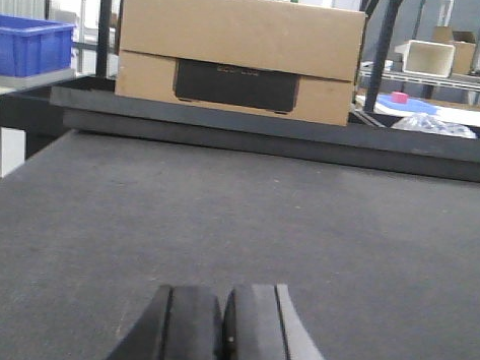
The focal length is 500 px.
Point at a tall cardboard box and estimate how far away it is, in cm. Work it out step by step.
Position in the image: (208, 50)
Edges: (119, 37), (357, 69)
Size in the image = √((357 - 119)² + (69 - 37)²) = 240 px
Physical size ≈ 45.8 cm
Distance = focal length × physical size / size in the image = 500 × 45.8 / 240 = 95.4 cm
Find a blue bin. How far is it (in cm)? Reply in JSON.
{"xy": [16, 46], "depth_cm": 146.2}
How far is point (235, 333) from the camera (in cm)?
9.5
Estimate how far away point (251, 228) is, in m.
0.625
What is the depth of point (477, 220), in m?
0.771
